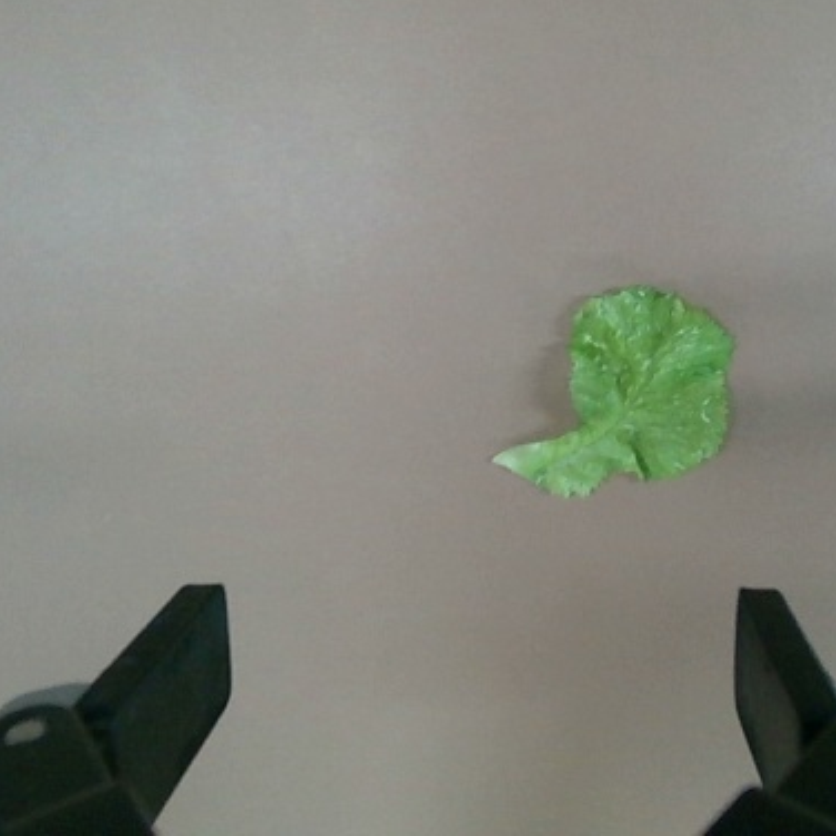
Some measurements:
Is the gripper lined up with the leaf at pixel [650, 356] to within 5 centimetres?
No.
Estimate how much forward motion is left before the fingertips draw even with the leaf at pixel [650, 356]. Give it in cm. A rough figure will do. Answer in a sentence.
Depth-wise, along the approach, the leaf at pixel [650, 356] lies in front of the fingers by 40 centimetres.
